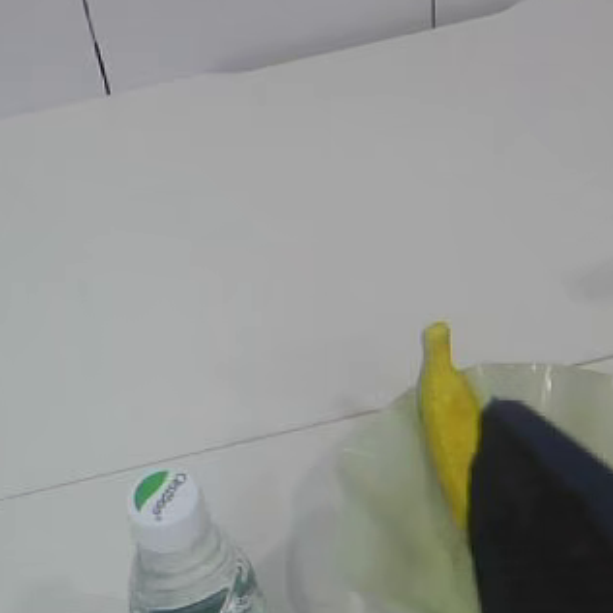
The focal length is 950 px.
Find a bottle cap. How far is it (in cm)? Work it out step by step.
Position in the image: (171, 521)
Opposite edges: (159, 471), (175, 550)
Span in the image = sqrt((175 - 159)^2 + (550 - 471)^2) = 81 px
Actual span ≈ 3.1 cm
Depth = focal length * actual span / span in the image = 950 * 3.1 / 81 = 36.4 cm
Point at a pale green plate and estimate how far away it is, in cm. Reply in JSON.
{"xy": [403, 546], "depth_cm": 53.8}
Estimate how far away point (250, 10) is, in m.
1.10
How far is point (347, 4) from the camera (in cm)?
111.3
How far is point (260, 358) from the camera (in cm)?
71.3
